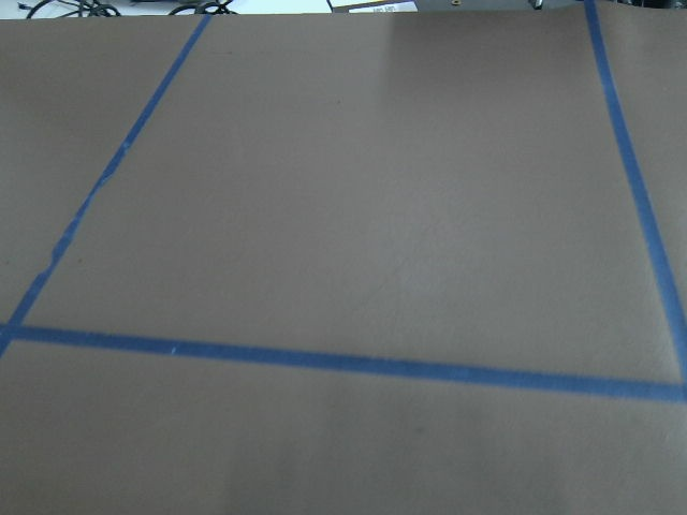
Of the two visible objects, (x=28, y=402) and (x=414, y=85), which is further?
(x=414, y=85)

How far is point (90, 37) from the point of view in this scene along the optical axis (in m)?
0.549

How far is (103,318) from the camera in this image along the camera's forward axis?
1.040 ft

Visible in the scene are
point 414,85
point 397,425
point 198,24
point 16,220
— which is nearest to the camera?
point 397,425

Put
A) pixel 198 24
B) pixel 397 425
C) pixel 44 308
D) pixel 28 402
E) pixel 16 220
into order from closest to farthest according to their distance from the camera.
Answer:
1. pixel 397 425
2. pixel 28 402
3. pixel 44 308
4. pixel 16 220
5. pixel 198 24

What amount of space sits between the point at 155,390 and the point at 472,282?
7.86 inches

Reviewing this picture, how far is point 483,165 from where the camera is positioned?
374 millimetres

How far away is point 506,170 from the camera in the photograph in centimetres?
36.9

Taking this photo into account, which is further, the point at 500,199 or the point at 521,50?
the point at 521,50

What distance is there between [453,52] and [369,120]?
12.6cm

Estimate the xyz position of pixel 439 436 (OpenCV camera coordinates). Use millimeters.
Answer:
(49, 93, 255)

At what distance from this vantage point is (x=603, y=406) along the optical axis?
0.258 m

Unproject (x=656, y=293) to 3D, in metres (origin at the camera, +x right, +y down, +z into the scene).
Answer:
(0.186, 0.022, 0.296)

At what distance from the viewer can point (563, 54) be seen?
0.451 meters

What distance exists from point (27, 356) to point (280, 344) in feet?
0.516

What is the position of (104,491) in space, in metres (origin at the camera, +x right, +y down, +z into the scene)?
(-0.122, 0.120, 0.252)

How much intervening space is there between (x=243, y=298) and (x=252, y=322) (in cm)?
2.0

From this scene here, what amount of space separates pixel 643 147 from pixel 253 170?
0.974ft

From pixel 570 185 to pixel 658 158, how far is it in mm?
73

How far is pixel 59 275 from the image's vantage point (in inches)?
13.46

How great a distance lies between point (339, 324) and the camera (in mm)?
300

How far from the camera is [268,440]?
0.261m

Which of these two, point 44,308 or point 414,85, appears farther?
point 414,85
